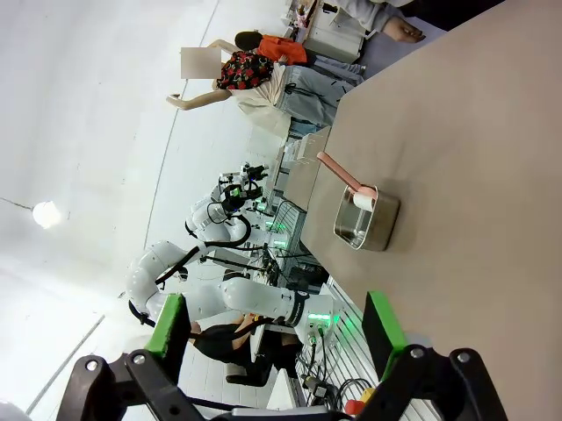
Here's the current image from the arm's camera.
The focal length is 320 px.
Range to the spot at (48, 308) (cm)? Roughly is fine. 295 cm
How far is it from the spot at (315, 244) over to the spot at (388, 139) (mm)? 458 mm
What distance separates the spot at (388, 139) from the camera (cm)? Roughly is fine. 69 cm
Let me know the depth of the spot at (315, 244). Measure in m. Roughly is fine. 1.04 m
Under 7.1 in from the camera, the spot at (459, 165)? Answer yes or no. no
